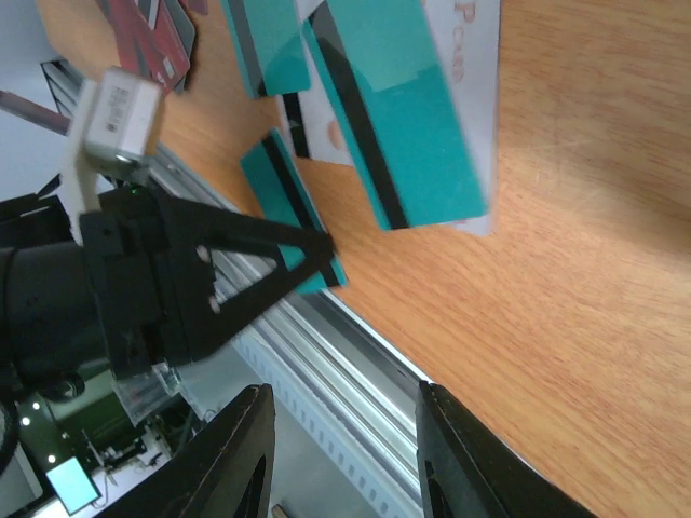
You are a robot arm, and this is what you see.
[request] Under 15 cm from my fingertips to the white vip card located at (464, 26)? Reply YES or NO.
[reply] YES
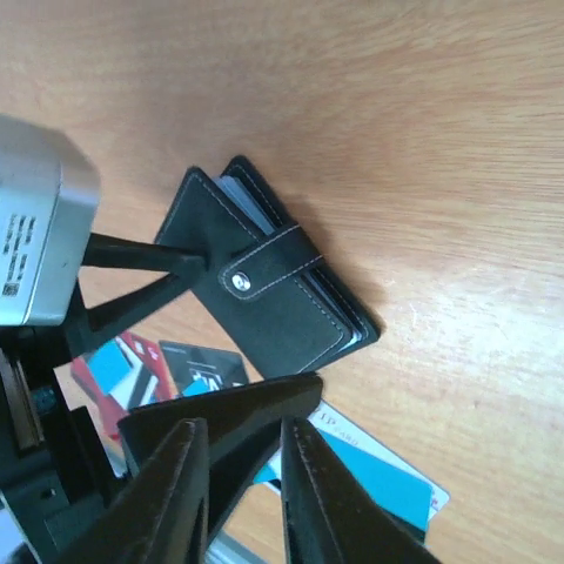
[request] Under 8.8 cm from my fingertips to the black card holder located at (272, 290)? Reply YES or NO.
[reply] NO
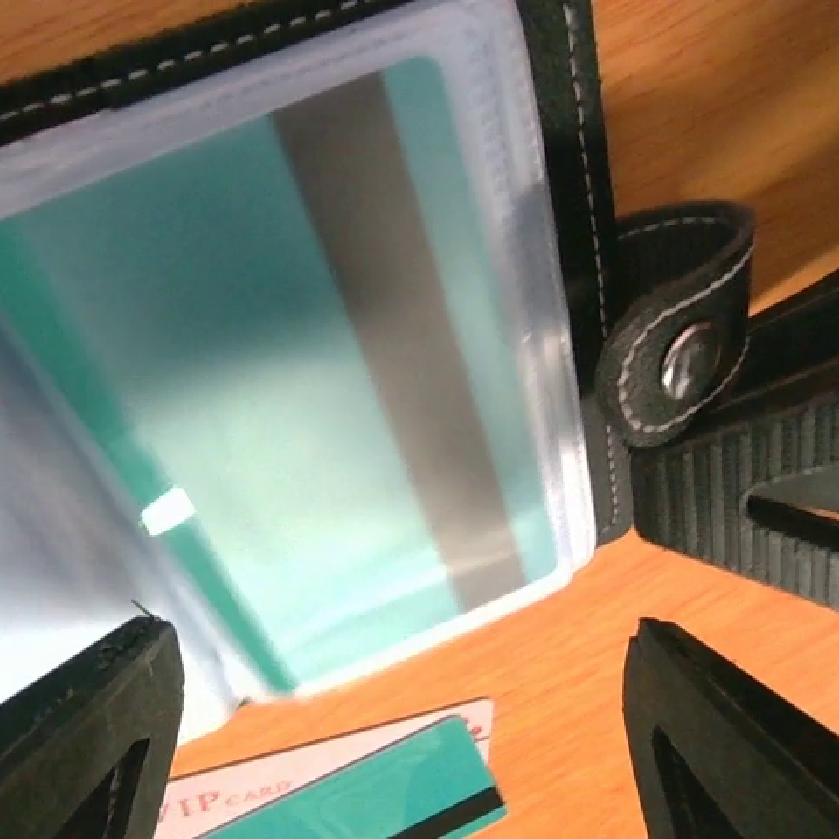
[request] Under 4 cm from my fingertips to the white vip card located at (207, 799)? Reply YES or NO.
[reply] NO
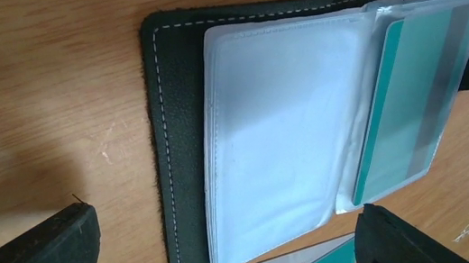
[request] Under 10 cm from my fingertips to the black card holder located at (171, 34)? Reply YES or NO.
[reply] YES
